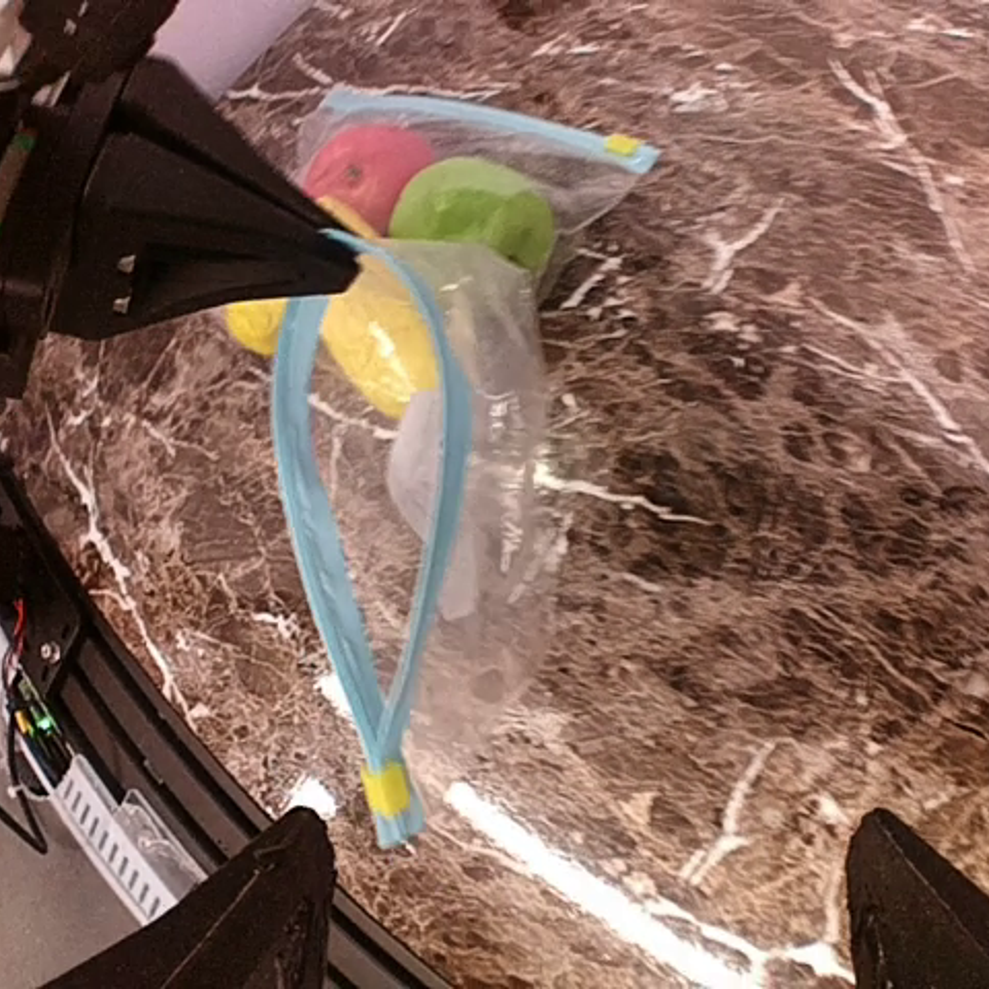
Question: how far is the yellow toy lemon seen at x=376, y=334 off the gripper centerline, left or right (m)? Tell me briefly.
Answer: For the yellow toy lemon seen at x=376, y=334: 0.092 m left.

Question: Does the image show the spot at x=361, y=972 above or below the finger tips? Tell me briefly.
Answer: In the image, the spot at x=361, y=972 is below the finger tips.

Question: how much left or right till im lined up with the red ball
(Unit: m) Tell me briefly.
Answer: It comes to 0.112 m left.

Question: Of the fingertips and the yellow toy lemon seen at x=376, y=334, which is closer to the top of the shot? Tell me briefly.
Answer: The yellow toy lemon seen at x=376, y=334 is nearer the top of the shot than the fingertips.

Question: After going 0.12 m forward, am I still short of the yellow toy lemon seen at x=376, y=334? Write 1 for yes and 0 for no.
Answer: 1

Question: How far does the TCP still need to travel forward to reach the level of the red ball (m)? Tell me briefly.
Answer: About 0.292 m along the axis.

